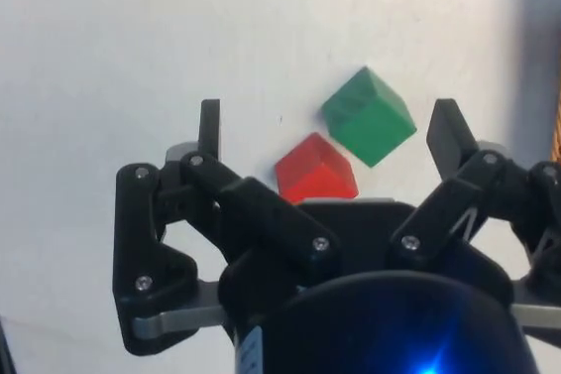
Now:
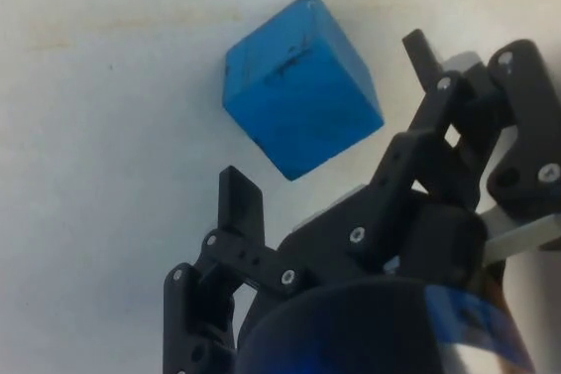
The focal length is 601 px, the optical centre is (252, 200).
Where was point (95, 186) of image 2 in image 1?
out of view
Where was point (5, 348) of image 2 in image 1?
[93, 76]
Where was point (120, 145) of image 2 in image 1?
out of view
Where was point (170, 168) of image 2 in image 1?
out of view
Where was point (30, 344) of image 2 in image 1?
[116, 76]
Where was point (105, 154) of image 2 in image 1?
out of view
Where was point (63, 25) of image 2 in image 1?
out of view
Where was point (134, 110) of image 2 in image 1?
out of view
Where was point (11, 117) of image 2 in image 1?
out of view
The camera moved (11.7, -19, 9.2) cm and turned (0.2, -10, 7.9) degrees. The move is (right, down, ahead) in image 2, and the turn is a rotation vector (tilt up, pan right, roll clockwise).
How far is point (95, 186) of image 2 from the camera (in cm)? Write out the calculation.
Match in image 1: out of view, so can't triangulate
Estimated depth ≈ 33.2 cm
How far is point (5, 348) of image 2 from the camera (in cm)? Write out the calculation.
Match in image 1: (93, 76)
Lens distortion: small
With the camera's turn undone = (93, 76) rotated by (-0.2, 10, -7.9) degrees = (186, 97)
Disparity in y = 97 − 348 = -251 px
Pixels from centre = 97 − 200 = -103 px
Depth = (focal length × move down − pixels from centre × move ahead) / disparity = (601 × (-19) − (-103) × 9.2) / (-251) = (-11419 − (-947.6)) / (-251) = -10471.4 / (-251) = 41.7 cm
